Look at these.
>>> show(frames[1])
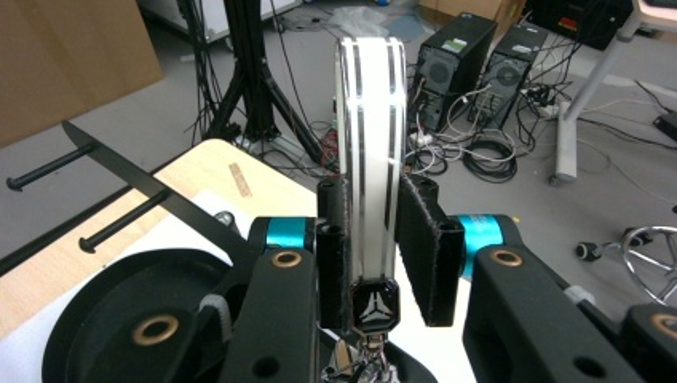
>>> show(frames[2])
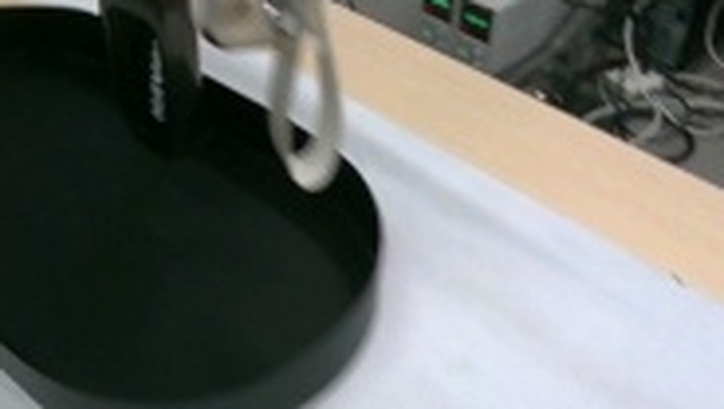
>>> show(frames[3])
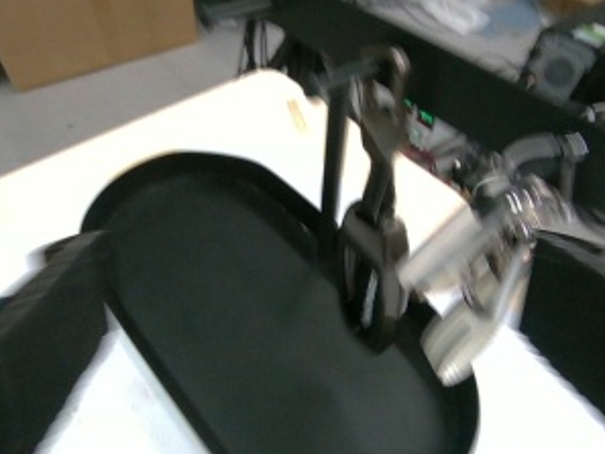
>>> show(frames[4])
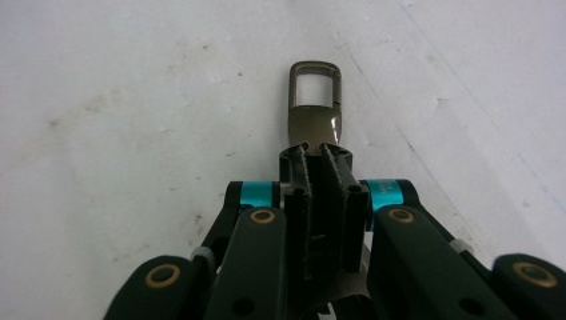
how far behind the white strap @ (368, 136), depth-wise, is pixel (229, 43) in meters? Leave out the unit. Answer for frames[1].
1.76
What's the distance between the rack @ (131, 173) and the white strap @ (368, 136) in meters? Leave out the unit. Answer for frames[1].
0.14
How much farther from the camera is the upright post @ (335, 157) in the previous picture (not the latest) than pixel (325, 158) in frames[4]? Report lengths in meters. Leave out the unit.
0.15
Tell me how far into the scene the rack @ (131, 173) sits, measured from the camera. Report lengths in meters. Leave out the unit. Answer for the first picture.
0.18
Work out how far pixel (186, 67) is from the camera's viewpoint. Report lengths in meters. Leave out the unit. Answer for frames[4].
0.12
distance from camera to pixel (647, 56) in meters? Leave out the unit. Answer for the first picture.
1.99
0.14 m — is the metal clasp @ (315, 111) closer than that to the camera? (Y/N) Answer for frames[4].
Y
